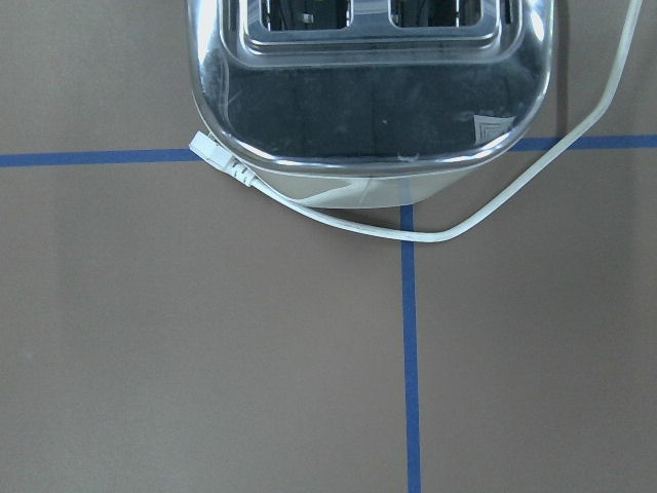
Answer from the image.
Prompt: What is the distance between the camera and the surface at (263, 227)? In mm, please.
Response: 383 mm

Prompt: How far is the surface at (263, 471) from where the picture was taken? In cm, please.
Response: 38.2 cm

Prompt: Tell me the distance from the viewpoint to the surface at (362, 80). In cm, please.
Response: 19.4 cm

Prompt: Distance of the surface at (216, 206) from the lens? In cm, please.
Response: 38.5 cm

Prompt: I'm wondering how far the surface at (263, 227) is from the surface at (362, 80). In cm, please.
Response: 20.7 cm

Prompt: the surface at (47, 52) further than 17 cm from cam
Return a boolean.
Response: true

